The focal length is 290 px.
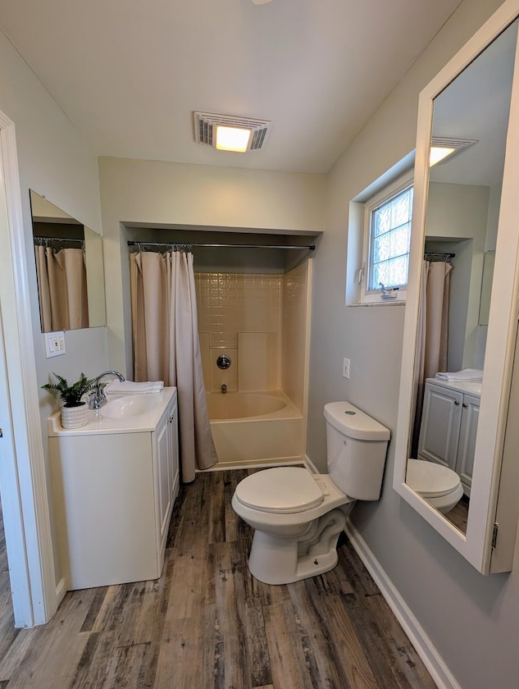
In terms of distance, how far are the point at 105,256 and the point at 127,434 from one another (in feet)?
4.17

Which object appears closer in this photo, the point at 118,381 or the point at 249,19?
the point at 249,19

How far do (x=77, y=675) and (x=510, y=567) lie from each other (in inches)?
60.7

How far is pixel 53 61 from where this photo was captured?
1.22m

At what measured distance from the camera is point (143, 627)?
126 centimetres

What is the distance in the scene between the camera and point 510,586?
0.83 metres

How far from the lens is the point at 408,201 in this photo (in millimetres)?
1427

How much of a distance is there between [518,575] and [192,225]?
89.7 inches

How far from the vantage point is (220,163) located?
1.99 metres

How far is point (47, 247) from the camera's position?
139 centimetres

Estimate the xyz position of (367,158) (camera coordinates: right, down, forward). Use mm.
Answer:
(580, -994, 1572)

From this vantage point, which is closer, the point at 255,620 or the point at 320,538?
the point at 255,620

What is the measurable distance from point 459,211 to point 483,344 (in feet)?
1.54

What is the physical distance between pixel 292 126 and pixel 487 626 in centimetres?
224

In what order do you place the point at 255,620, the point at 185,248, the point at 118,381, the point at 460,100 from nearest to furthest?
the point at 460,100
the point at 255,620
the point at 118,381
the point at 185,248

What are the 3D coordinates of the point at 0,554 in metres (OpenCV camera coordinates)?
(-1.43, 1.16, 1.61)

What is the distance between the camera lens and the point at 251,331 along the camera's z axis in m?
3.35

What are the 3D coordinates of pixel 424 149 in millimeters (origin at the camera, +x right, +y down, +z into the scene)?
(606, -715, 1078)

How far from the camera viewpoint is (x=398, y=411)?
4.11ft

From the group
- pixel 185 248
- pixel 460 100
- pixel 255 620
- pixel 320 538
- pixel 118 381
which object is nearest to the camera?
pixel 460 100

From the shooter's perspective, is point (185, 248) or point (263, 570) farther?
point (185, 248)

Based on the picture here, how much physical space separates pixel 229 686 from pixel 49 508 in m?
1.01

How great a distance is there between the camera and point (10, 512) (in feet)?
3.95
